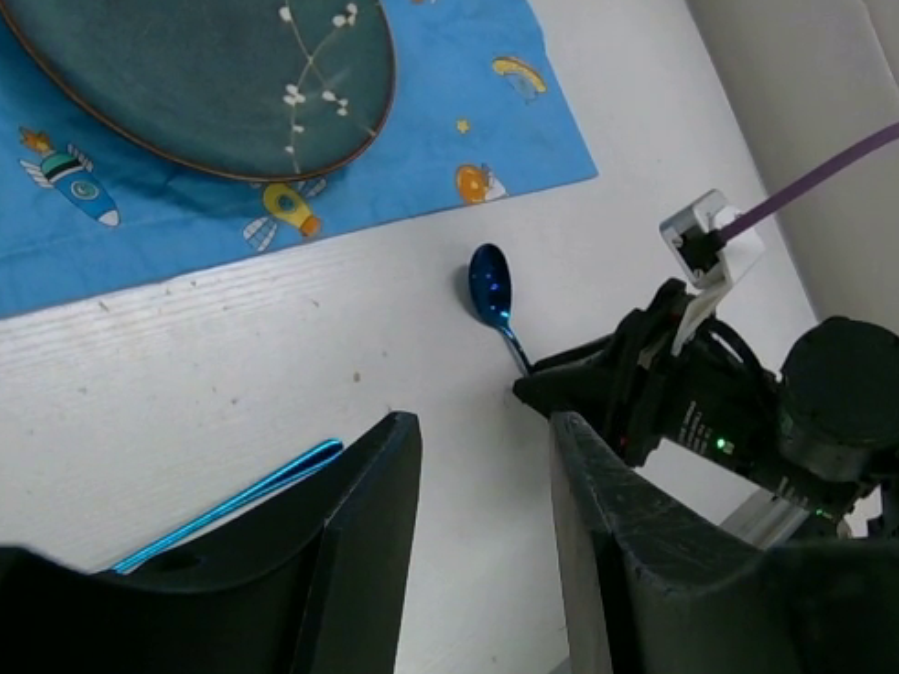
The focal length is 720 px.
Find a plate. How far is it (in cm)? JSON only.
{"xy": [213, 24], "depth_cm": 39.4}
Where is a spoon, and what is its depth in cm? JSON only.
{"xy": [489, 279], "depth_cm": 46.7}
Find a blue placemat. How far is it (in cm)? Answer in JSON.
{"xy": [46, 211], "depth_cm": 32.1}
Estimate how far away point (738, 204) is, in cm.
74.6
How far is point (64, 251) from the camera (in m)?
0.321
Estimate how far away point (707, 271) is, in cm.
36.2
